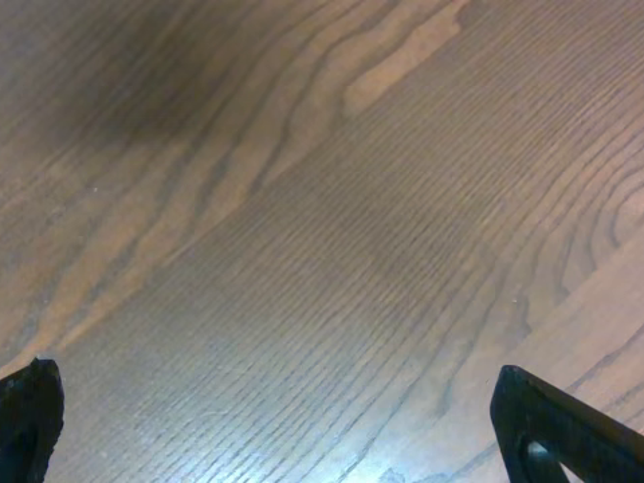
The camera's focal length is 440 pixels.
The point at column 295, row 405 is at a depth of 25.9 centimetres.
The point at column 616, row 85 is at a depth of 32.1 centimetres.
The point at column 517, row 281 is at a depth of 29.5 centimetres.
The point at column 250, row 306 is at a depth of 25.8 centimetres.
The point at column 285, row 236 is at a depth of 26.5 centimetres.
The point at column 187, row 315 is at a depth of 25.0 centimetres.
